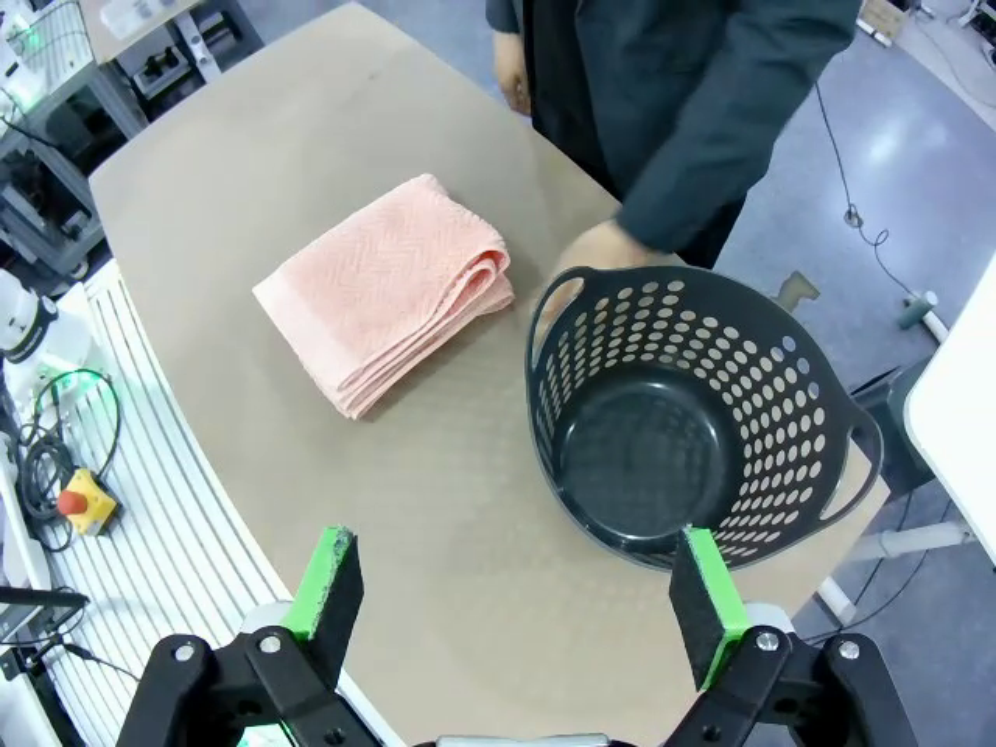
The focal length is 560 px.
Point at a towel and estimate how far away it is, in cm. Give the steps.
Pixel: (386, 290)
Edges: (299, 357), (481, 218)
Apparent span = √((481 − 299)² + (357 − 218)²) = 229 px
True span ≈ 24.7 cm
Depth = focal length × true span / apparent span = 560 × 24.7 / 229 = 60.4 cm
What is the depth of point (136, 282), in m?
0.69
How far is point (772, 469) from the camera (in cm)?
47.7
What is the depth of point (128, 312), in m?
0.85
